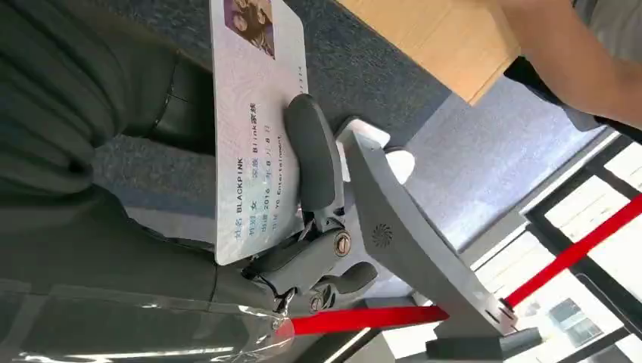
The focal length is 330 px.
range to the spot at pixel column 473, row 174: 7.2 feet.
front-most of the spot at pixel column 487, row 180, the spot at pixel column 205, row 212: The spot at pixel column 205, row 212.
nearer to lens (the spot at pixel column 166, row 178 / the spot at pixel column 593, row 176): The spot at pixel column 166, row 178.
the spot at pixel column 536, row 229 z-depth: 9.5 feet.
